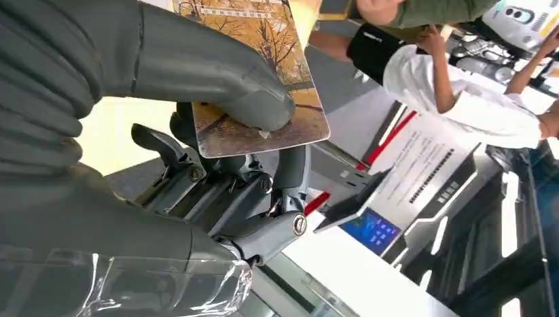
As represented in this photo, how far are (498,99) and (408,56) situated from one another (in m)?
0.496

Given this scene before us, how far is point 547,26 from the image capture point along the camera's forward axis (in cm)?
202.4

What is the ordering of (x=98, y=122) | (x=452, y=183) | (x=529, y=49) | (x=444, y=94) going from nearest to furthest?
(x=98, y=122) < (x=444, y=94) < (x=529, y=49) < (x=452, y=183)

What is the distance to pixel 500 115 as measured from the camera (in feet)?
4.563

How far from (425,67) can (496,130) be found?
0.469 meters

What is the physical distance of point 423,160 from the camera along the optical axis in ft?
16.466

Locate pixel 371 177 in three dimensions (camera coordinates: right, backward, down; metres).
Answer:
(0.465, -1.484, 0.095)

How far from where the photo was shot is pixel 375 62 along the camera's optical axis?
1732 millimetres

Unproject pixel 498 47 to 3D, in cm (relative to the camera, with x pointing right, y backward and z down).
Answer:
(179.3, -236.2, -90.9)

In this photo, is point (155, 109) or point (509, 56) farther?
point (509, 56)

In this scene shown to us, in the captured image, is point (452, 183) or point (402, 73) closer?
point (402, 73)

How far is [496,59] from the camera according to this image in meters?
2.404

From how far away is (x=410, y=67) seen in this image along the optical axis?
159.5 cm

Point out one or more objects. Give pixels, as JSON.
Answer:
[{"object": "card", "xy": [300, 118]}]

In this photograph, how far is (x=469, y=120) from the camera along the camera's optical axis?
1.437m

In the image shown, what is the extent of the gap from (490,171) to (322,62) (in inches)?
141.63

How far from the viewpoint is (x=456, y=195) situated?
4834mm

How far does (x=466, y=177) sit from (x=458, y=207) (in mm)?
525
